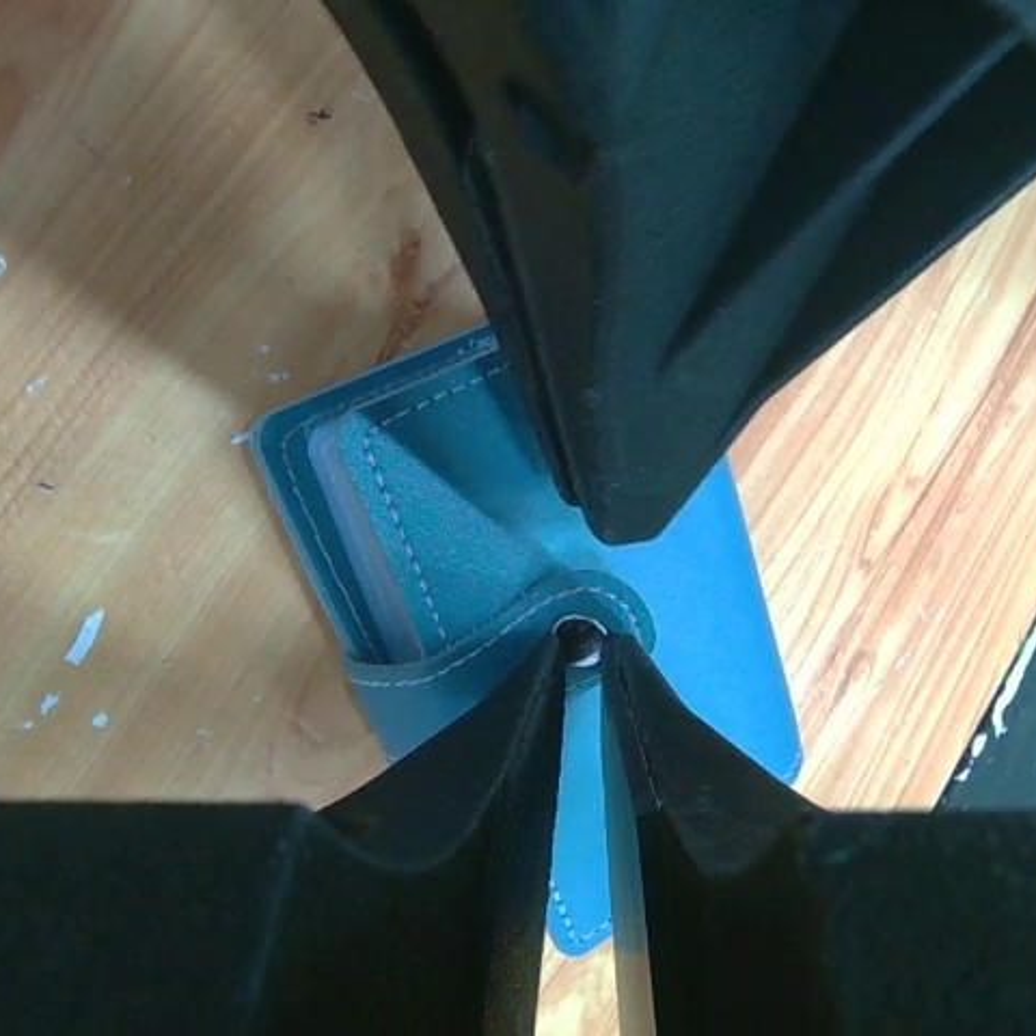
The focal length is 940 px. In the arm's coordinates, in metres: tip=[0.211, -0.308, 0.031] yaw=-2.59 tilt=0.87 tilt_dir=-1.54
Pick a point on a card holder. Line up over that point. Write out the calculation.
Card holder: pixel (454, 560)
Spot straight below the gripper: (571, 643)
Offset right in the picture ≈ -0.019 m
Offset up in the picture ≈ 0.015 m
Picture right, in the arm's axes = (cos(yaw), sin(yaw)) = (cos(-2.59), sin(-2.59)) = (-0.852, -0.524)
Picture up, in the arm's axes = (-sin(yaw), cos(yaw)) = (0.524, -0.852)
Move = offset right × picture right + offset up × picture up = -0.019 × (-0.852, -0.524) + 0.015 × (0.524, -0.852) = (0.024, -0.003) m
Target = tip + move = (0.211, -0.308) + (0.024, -0.003) = (0.235, -0.311) m
Distance to move = √(0.024² + (-0.003)²) = 0.024 m
Lined up before the move (within 0.02 m)? 0.024 ≥ 0.02, so no
